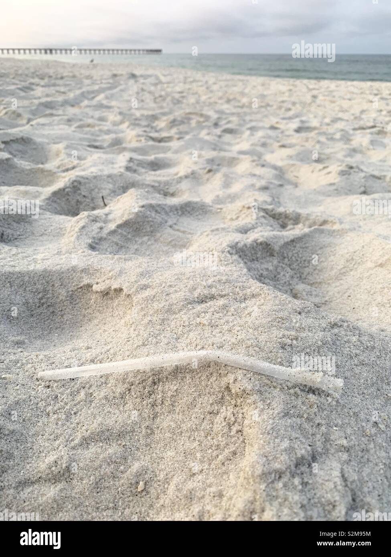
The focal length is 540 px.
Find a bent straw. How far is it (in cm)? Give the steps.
Position in the image: (201, 359)
Edges: (40, 372), (341, 379)
Size in the image = sqrt((341 - 40)**2 + (379 - 372)**2) = 301 px
Real size ~ 18.5 cm
Distance = focal length * real size / size in the image = 540 * 18.5 / 301 = 33.2 cm
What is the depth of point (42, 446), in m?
0.31
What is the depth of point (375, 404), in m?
0.32
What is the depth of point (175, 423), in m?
0.32
